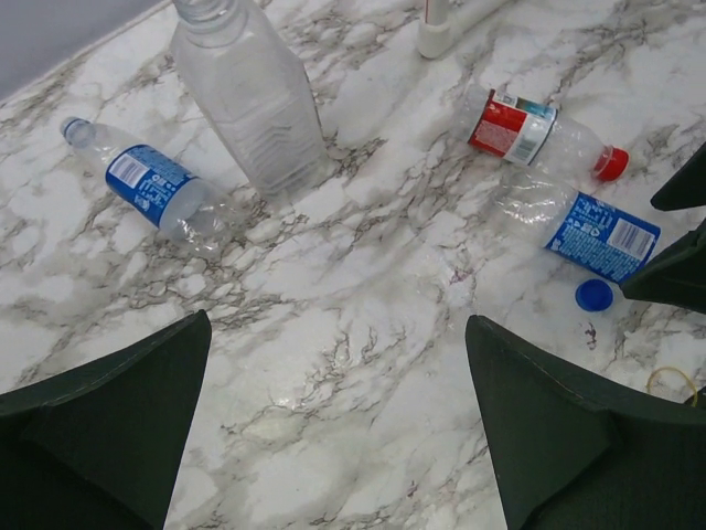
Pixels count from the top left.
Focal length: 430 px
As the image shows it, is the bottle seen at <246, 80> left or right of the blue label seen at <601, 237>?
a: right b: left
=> b
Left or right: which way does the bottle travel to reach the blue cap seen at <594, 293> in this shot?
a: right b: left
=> a
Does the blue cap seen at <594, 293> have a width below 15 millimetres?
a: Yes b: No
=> b
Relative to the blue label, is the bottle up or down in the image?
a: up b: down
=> a
